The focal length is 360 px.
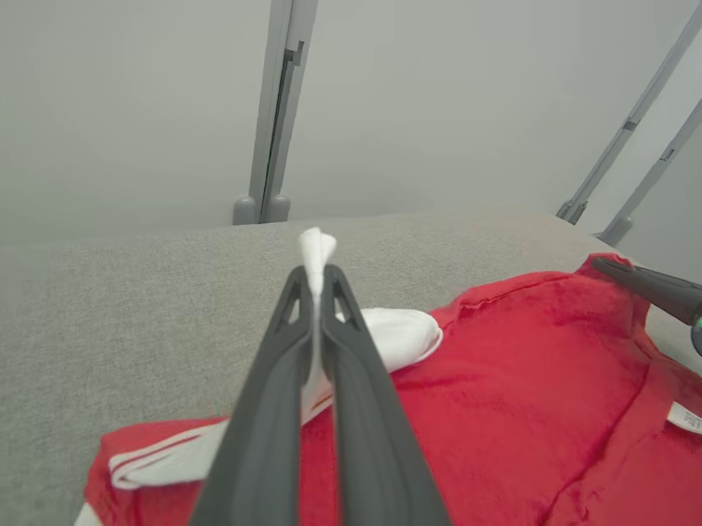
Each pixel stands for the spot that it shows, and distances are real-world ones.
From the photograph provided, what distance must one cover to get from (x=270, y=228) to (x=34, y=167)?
1.179 feet

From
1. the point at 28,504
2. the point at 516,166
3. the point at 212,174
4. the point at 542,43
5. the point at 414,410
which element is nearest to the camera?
the point at 28,504

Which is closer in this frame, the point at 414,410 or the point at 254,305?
the point at 414,410

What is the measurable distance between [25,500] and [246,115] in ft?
1.709

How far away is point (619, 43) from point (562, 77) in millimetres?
178

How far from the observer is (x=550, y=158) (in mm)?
1012

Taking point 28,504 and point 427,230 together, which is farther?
point 427,230

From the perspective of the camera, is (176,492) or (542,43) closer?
(176,492)

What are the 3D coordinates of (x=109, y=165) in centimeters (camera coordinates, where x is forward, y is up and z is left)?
(48.2, 14.0, 34.6)

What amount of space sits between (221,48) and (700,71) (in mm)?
1238

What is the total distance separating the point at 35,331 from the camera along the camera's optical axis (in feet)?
0.655

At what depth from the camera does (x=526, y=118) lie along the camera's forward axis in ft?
2.811

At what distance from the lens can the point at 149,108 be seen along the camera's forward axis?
1.526 feet

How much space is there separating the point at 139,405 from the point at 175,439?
0.038 m

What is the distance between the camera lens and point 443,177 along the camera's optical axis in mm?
849

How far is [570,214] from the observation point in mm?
1248

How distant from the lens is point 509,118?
2.725 ft

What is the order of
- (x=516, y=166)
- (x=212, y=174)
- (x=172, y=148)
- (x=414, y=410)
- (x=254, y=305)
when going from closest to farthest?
(x=414, y=410) < (x=254, y=305) < (x=172, y=148) < (x=212, y=174) < (x=516, y=166)

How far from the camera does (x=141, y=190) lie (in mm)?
527

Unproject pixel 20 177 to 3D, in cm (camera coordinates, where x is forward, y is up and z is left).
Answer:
(43.6, 11.4, 44.2)

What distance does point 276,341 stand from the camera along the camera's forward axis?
76 mm

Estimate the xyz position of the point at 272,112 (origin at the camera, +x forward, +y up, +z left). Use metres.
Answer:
(0.559, 0.241, 0.125)

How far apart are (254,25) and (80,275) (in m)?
0.405
